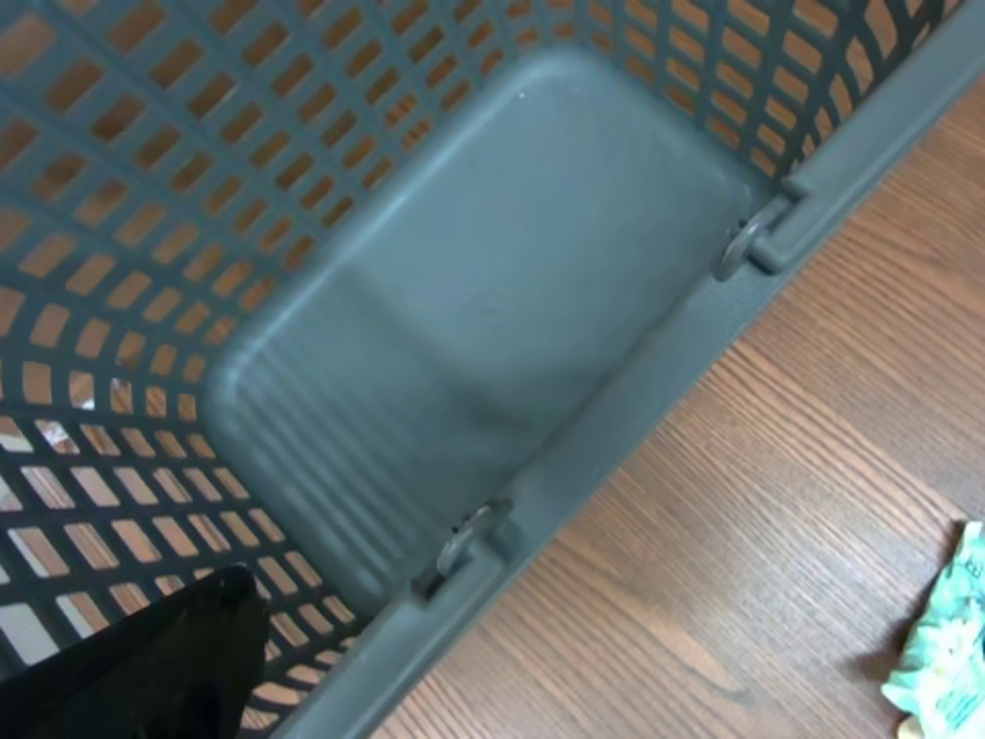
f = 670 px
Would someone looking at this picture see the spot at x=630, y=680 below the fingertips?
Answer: Yes.
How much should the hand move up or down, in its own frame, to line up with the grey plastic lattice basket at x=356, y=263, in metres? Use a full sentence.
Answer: In the end effector's frame, the vertical correction needed to align with the grey plastic lattice basket at x=356, y=263 is 0.060 m down.
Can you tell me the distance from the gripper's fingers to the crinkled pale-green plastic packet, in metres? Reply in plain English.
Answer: Straight-line range from the fingertips to the crinkled pale-green plastic packet: 0.333 m.
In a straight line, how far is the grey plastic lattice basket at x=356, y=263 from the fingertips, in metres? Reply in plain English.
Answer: Straight-line range from the fingertips to the grey plastic lattice basket: 0.401 m.
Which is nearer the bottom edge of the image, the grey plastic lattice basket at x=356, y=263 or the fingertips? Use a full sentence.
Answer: The fingertips are closer to the bottom edge than the grey plastic lattice basket at x=356, y=263.
